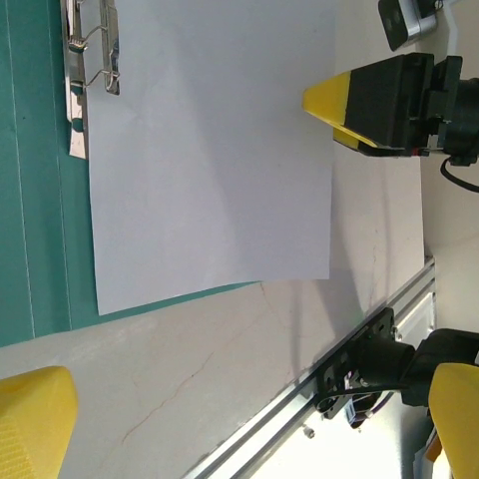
Q: How far is it, along the gripper's heading, from the fingertips to the teal folder at x=33, y=184? Tell me briefly.
A: About 142 mm along the axis.
Q: In the left-right direction, how far is the teal folder at x=33, y=184 from the fingers? Reply in plain English.
A: 123 mm left to line up with the teal folder at x=33, y=184.
